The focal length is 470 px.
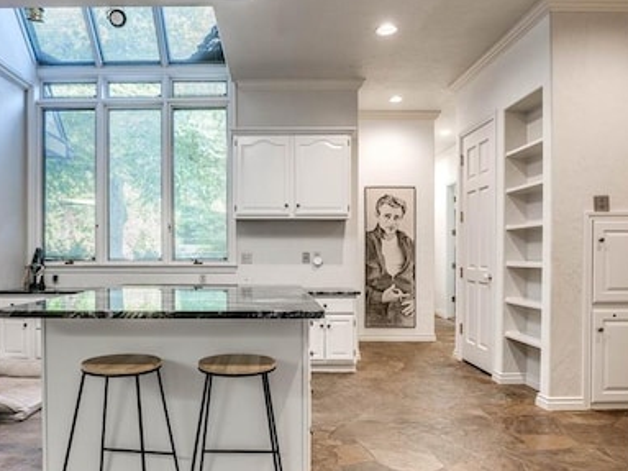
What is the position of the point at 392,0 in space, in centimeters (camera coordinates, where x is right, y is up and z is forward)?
(53, 165, 332)

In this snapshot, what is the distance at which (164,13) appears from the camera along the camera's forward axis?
4.94 meters

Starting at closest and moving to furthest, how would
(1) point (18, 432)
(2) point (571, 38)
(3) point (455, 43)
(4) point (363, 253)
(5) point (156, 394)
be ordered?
1. (5) point (156, 394)
2. (1) point (18, 432)
3. (2) point (571, 38)
4. (3) point (455, 43)
5. (4) point (363, 253)

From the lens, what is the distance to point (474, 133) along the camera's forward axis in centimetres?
478

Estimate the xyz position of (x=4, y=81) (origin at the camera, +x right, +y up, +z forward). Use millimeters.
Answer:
(-3191, 1585, 4492)

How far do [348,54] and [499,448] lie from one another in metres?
3.30

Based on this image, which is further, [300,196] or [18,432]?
[300,196]

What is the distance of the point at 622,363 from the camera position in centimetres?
359

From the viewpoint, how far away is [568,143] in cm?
351

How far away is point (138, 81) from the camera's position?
5257 mm

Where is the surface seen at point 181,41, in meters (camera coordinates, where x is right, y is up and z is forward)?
(-1.53, 2.20, 5.15)

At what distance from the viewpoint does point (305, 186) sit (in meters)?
4.68

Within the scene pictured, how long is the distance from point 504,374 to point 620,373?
0.88m

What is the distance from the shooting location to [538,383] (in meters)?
4.06

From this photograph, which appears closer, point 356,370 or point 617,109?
point 617,109

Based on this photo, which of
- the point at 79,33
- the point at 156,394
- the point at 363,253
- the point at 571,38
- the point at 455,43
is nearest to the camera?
the point at 156,394

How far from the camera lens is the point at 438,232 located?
897 centimetres

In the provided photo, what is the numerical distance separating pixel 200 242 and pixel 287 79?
6.66 ft

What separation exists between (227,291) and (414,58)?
9.83 feet

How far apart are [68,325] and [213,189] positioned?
335 centimetres

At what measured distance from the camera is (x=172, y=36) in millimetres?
5107

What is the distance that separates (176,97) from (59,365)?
3.88 m
